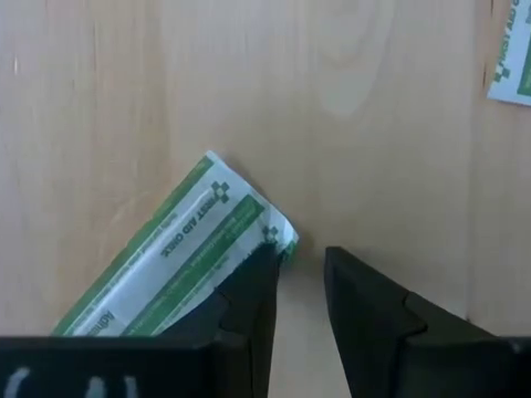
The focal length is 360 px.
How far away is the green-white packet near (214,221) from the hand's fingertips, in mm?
Around 32 mm, I'd say.
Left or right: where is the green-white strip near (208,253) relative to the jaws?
For the green-white strip near (208,253), it's left.
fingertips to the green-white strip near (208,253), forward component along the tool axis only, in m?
0.007 m.
